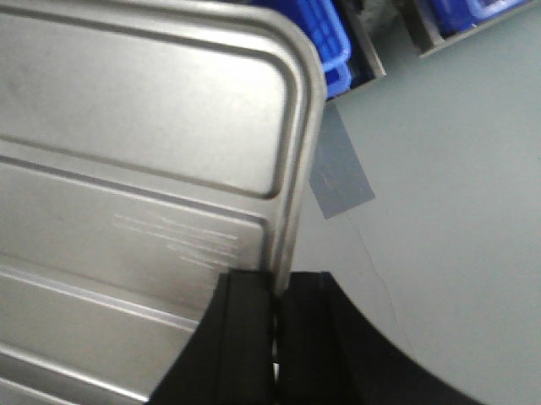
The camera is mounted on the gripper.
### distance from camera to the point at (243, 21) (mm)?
roughly 112 mm

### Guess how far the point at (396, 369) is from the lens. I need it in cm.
roughly 7.0 cm

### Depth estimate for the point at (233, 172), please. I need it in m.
roughly 0.127 m

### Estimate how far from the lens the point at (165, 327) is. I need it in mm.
roughly 142 mm

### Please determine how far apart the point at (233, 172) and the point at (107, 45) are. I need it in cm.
roughly 5.3 cm

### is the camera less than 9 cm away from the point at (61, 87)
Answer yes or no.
no

